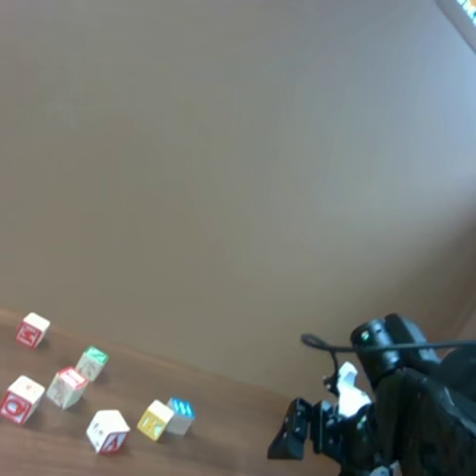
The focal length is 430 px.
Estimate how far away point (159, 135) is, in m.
0.615
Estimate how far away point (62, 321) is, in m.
0.656
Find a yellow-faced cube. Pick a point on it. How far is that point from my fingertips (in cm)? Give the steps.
Where the fingertips would meet: at (182, 391), depth ≈ 9.5 cm
Yellow-faced cube: at (156, 417), depth ≈ 51.5 cm
Ahead = object depth - fingertip depth = 51.5 - 9.5 = 42.0 cm
Right of the fingertips ≈ -3.5 cm
Down from the fingertips ≈ 18.0 cm
Straight-line distance = √(ahead² + right² + down²) = √(42.0² + (-3.5)² + 18.0²) = 45.8 cm
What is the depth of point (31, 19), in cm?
51.8
